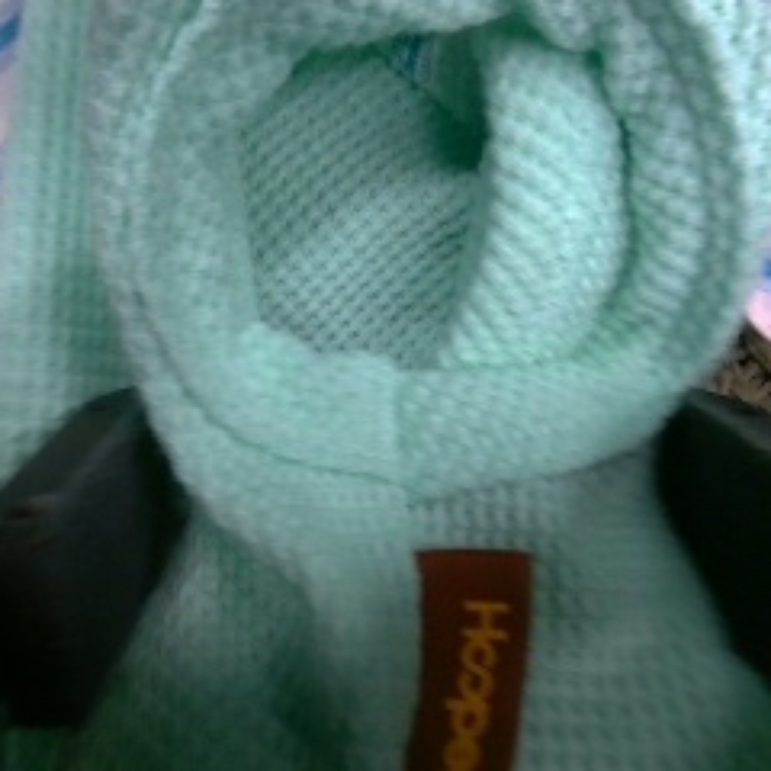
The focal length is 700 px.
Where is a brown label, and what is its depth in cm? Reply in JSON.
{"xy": [477, 583], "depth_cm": 7.7}
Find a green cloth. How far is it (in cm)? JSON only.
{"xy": [403, 274], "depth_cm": 8.9}
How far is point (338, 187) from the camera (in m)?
0.089
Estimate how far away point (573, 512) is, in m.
0.083
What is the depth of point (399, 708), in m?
0.074
